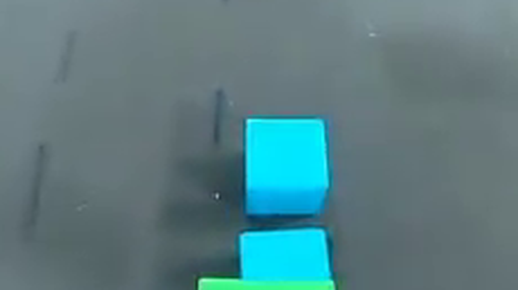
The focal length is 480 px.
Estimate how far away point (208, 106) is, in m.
0.222
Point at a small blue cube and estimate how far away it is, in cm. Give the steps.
Location: (284, 151)
Edges: (287, 120), (287, 214)
Size in pixels = 214 - 120 = 94 px
Real size ≈ 3.8 cm
Depth = focal length · real size / size in pixels = 480 · 3.8 / 94 = 19.4 cm
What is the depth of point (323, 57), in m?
0.236
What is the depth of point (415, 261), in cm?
19.0
